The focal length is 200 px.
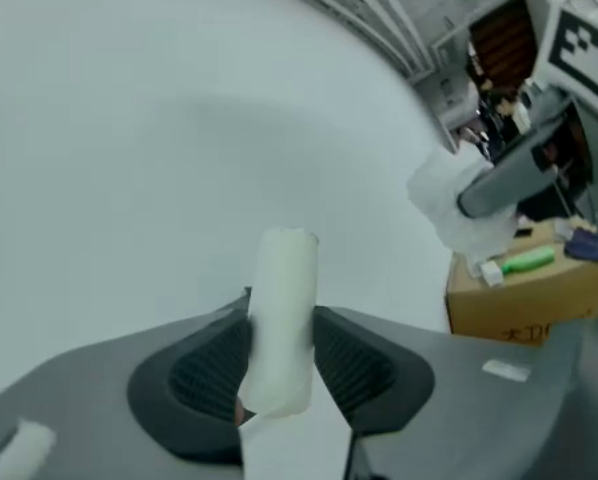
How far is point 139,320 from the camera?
6.45 inches

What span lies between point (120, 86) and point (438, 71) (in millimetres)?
4279

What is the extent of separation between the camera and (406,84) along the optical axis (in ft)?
6.673

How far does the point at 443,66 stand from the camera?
2134 mm

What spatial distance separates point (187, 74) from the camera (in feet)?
0.765

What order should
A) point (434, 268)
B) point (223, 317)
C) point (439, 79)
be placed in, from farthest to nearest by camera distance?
point (439, 79), point (434, 268), point (223, 317)

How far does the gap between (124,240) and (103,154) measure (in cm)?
10.5

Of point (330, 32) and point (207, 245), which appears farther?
point (330, 32)

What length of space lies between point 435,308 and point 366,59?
1.586 meters

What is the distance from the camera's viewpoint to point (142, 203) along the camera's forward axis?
181 millimetres

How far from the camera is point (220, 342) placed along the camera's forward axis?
86 mm

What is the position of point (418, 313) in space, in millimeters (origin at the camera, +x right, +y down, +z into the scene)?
(346, 221, 542)

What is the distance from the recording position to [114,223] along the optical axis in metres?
0.160

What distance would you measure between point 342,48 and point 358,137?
2.549 ft

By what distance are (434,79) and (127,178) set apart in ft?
15.139

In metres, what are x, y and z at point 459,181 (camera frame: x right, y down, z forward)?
(0.129, -0.042, 0.134)

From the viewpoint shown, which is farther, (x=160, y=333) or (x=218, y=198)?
(x=218, y=198)

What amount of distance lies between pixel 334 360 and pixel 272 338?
0.117 feet

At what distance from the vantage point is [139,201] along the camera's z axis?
179 mm

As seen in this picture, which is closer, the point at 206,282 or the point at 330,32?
the point at 206,282

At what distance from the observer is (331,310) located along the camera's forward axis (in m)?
0.112

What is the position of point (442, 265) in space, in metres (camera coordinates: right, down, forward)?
(0.614, 0.124, 0.782)

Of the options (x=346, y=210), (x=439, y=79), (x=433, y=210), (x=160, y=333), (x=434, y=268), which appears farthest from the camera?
(x=439, y=79)
